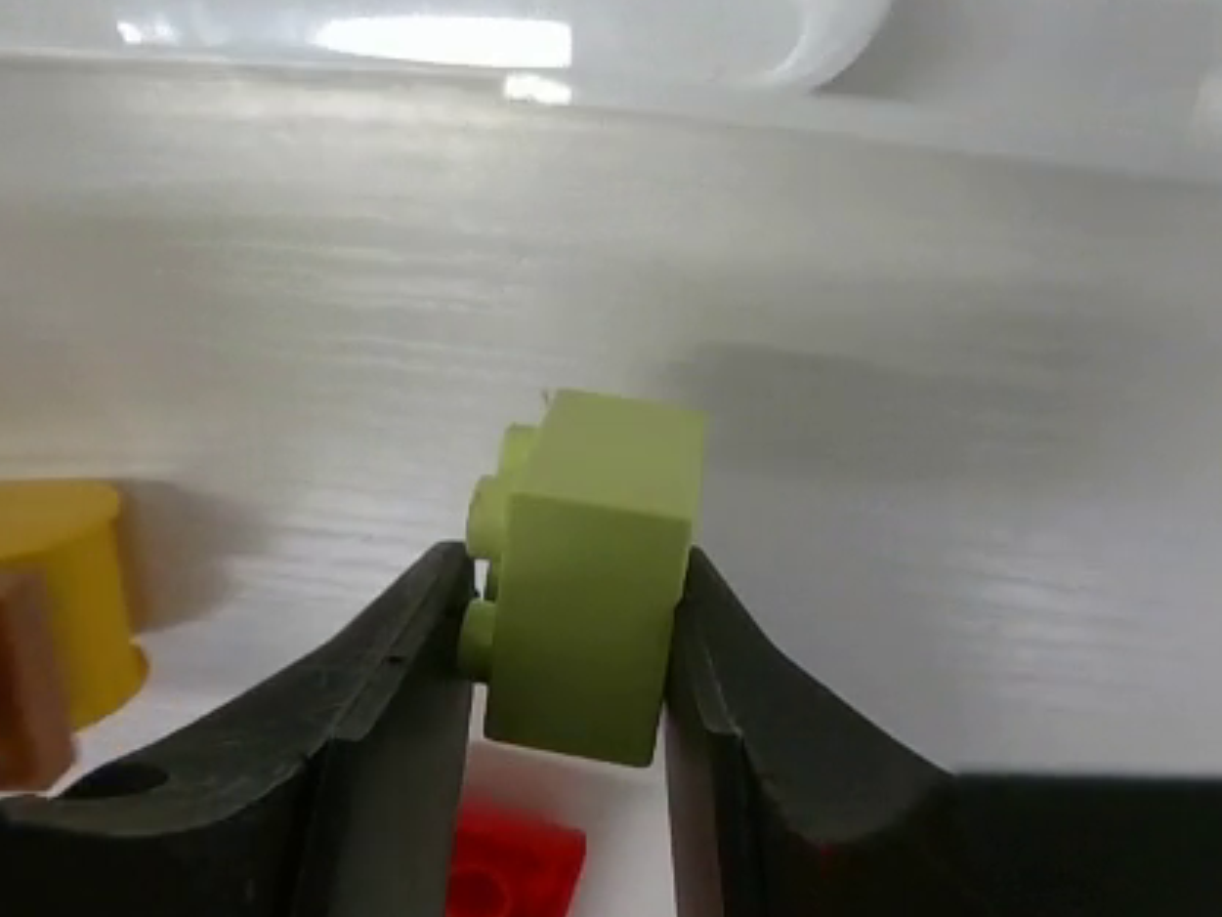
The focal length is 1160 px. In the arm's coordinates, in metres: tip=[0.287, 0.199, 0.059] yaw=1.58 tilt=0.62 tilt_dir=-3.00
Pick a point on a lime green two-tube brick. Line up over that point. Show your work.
Lime green two-tube brick: at (581, 522)
Spot straight below the gripper: (566, 572)
Offset right in the image ≈ 0.005 m
Offset up in the image ≈ 0.015 m
Image right, in the arm's axes = (cos(yaw), sin(yaw)) = (cos(1.58), sin(1.58)) = (-0.009, 1.000)
Image up, in the arm's axes = (-sin(yaw), cos(yaw)) = (-1.000, -0.009)
Move = offset right × image right + offset up × image up = 0.005 × (-0.009, 1.000) + 0.015 × (-1.000, -0.009) = (-0.015, 0.005) m
Goal = tip + move = (0.287, 0.199) + (-0.015, 0.005) = (0.272, 0.204) m
Length of the move = √((-0.015)² + 0.005²) = 0.016 m
Already lined up (within 0.02 m)? 0.016 < 0.02, so yes
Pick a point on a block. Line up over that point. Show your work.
Block: at (517, 865)
Spot straight below the gripper: (566, 572)
Offset right in the image ≈ -0.012 m
Offset up in the image ≈ -0.062 m
Image right, in the arm's axes = (cos(yaw), sin(yaw)) = (cos(1.58), sin(1.58)) = (-0.009, 1.000)
Image up, in the arm's axes = (-sin(yaw), cos(yaw)) = (-1.000, -0.009)
Move = offset right × image right + offset up × image up = -0.012 × (-0.009, 1.000) + (-0.062) × (-1.000, -0.009) = (0.062, -0.011) m
Goal = tip + move = (0.287, 0.199) + (0.062, -0.011) = (0.349, 0.188) m
Length of the move = √(0.062² + (-0.011)²) = 0.063 m
Already lined up (within 0.02 m)? 0.063 ≥ 0.02, so no
